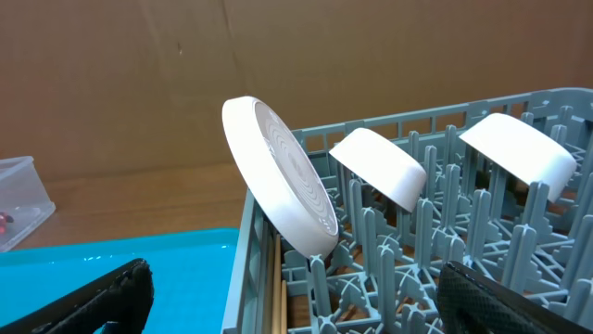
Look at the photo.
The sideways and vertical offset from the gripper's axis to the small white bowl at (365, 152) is 2.9 inches to the right and 1.9 inches down.
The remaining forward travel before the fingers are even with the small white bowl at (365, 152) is 8.7 inches.
